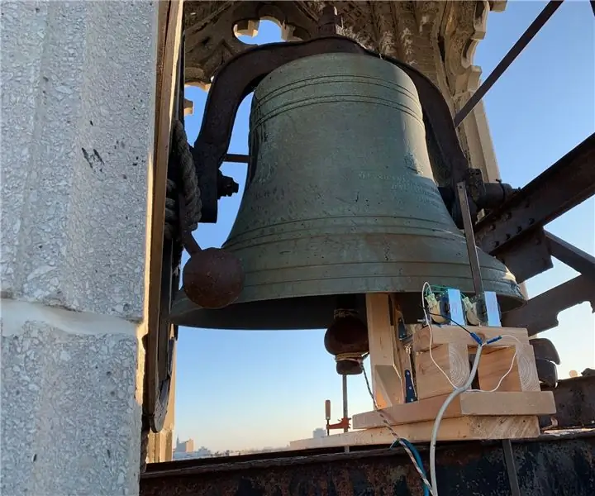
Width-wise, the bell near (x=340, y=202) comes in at 0.80 m.
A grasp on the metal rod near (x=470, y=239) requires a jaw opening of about 0.02 m.
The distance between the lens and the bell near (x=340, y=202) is 2.30 m.
